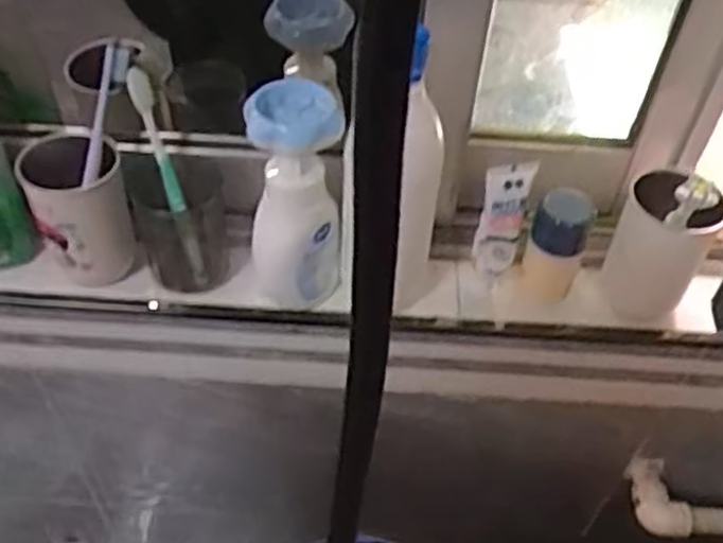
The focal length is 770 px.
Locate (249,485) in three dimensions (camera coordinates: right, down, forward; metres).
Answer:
(-0.133, 0.254, 0.920)

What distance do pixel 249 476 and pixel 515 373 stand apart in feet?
1.188

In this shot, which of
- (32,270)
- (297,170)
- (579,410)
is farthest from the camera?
(579,410)

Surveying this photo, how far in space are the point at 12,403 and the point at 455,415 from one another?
0.451 meters

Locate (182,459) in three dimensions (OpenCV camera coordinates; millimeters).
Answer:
(-200, 210, 866)

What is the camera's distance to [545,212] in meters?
0.636

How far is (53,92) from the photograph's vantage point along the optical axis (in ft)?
2.207

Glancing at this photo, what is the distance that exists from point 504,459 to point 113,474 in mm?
450

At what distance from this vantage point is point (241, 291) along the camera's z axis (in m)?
0.665

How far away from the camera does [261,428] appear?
805 mm

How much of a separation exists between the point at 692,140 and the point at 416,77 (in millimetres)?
295

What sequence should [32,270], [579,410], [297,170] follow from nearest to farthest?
[297,170] → [32,270] → [579,410]

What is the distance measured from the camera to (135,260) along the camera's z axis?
0.685 metres

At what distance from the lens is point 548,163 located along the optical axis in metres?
0.714

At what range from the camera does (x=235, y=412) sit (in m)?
0.781

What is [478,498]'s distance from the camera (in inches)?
35.51

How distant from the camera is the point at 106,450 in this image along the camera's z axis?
0.854m

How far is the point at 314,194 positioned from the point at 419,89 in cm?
11.9

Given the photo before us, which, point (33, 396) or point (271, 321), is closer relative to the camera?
point (271, 321)

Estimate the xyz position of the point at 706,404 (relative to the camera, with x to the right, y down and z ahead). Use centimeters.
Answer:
(32.8, 12.6, 73.6)

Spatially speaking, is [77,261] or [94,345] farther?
[94,345]

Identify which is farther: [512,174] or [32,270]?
[32,270]

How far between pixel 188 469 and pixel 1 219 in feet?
1.218
